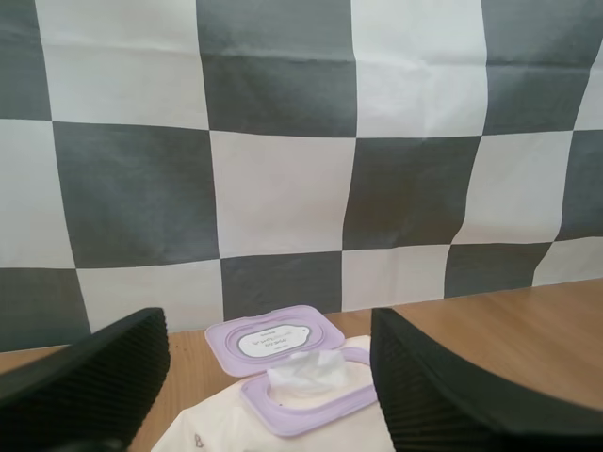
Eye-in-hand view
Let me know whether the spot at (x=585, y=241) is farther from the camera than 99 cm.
Nope
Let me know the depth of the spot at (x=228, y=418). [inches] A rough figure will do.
9 in
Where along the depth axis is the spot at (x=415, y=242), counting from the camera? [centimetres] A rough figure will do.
48 cm
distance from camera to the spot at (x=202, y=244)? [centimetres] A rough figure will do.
43 cm
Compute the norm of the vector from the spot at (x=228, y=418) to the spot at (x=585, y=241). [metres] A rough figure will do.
0.56 m
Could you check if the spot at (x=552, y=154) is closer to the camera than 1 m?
Yep
